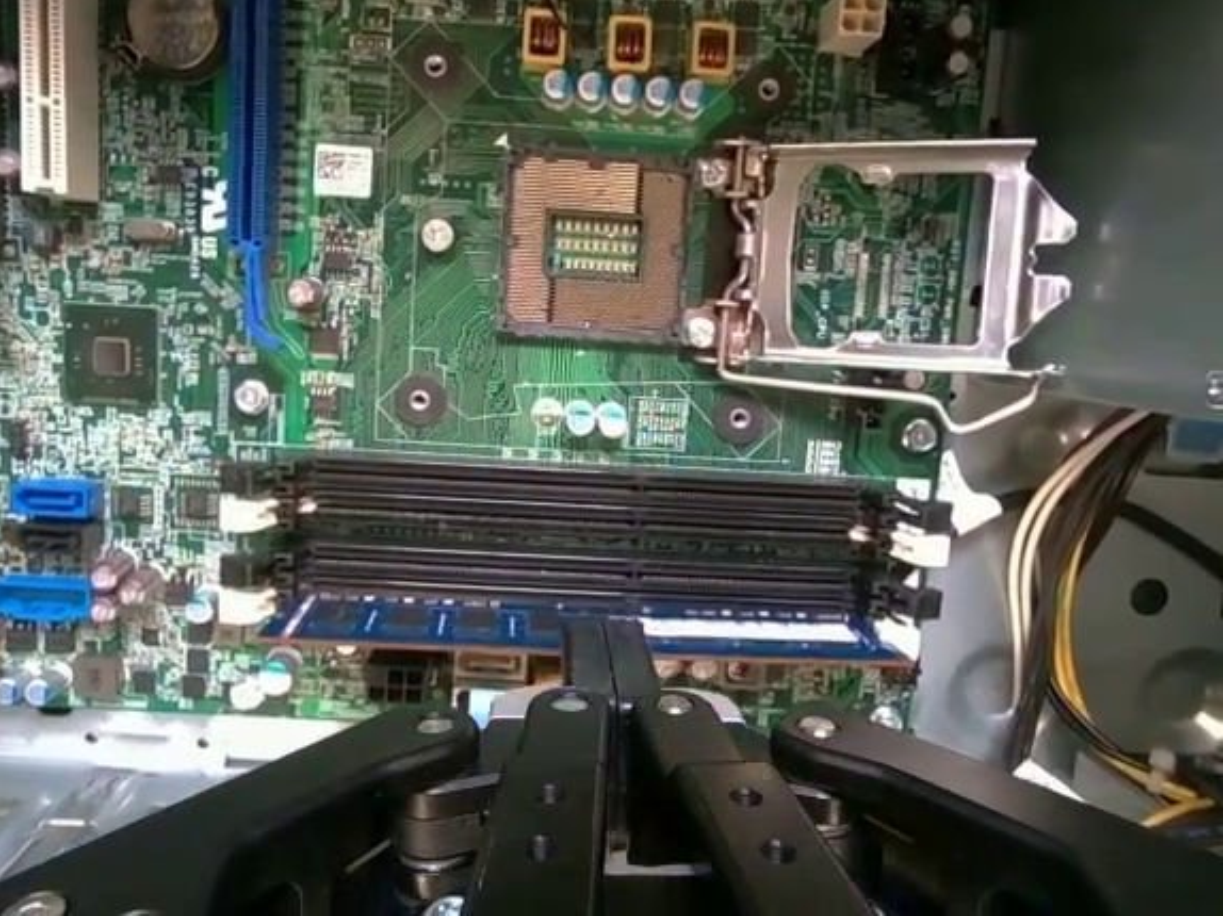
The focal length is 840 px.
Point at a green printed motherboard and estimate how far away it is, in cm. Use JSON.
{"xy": [457, 352], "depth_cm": 19.6}
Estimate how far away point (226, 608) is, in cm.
18.5
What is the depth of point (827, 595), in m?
0.20
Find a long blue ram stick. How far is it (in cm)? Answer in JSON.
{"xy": [753, 633], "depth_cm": 18.2}
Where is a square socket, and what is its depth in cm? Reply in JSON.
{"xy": [599, 235], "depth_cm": 19.3}
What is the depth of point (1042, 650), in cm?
20.7
